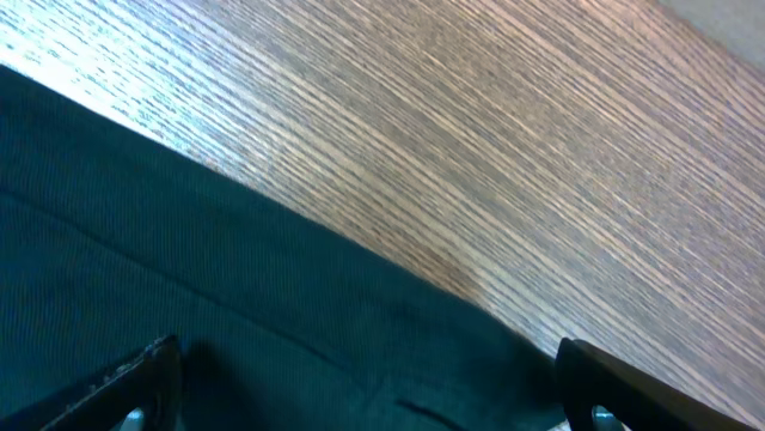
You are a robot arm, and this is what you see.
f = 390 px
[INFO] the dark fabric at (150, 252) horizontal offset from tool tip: 6.6 centimeters left
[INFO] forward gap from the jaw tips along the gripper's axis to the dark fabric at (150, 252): 2.4 centimeters
